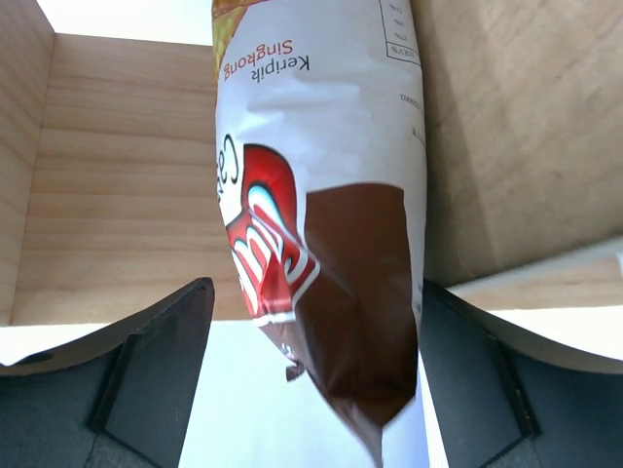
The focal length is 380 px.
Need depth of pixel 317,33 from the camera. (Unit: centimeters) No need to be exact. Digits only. 12
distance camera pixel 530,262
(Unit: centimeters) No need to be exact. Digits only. 9
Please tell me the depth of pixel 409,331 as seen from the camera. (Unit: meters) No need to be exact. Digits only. 0.11
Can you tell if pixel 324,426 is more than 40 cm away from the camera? Yes
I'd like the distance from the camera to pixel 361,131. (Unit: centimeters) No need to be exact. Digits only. 11
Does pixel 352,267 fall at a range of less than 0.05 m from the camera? No
